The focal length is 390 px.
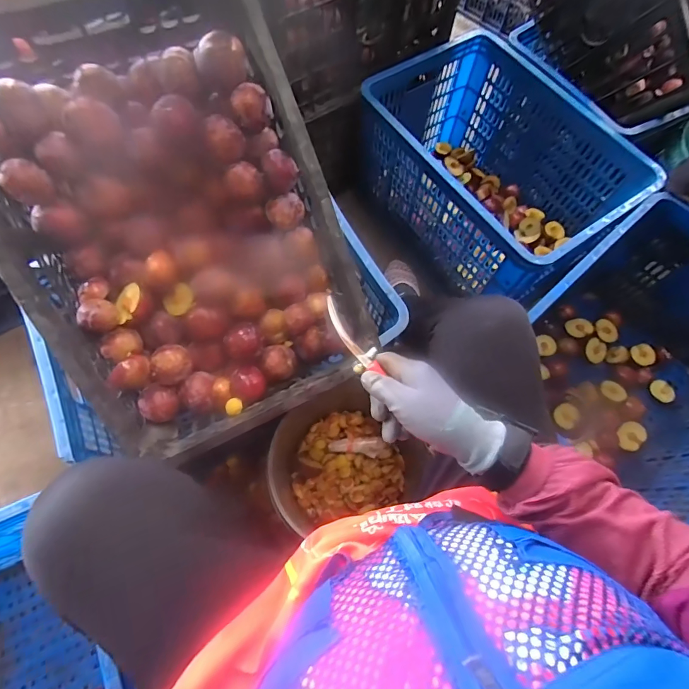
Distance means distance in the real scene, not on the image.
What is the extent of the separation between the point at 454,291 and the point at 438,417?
644 mm

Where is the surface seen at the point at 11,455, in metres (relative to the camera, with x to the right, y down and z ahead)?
(-0.755, 0.251, 0.891)

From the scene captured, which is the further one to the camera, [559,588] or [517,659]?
[559,588]

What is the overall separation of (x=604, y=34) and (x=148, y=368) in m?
1.057

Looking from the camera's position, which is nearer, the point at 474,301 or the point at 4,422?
the point at 474,301

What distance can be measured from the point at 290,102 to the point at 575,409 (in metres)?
0.807

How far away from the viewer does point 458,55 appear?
3.009 ft

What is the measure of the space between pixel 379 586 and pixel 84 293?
1.626 ft

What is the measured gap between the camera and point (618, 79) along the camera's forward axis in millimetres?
796

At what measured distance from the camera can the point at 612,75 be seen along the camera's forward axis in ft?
2.650

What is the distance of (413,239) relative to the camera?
3.236ft

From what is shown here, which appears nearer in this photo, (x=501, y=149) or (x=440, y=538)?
(x=440, y=538)

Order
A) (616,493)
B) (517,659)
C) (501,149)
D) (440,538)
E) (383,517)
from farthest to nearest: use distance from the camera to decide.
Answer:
(501,149), (383,517), (616,493), (440,538), (517,659)

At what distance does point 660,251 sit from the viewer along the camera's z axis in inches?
32.08

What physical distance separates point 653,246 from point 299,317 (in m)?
0.771

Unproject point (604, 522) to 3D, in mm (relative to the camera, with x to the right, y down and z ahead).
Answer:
(211, 144, 319)

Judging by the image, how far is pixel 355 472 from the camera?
78.6 cm

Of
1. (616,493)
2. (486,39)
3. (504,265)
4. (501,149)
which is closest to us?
(616,493)

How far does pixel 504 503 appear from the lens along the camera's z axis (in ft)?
1.235

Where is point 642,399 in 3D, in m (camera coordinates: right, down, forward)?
(0.649, 0.120, 0.856)

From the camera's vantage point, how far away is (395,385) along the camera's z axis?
37.2 cm

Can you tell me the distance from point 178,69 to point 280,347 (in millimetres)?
358

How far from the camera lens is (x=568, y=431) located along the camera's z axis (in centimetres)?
85.3
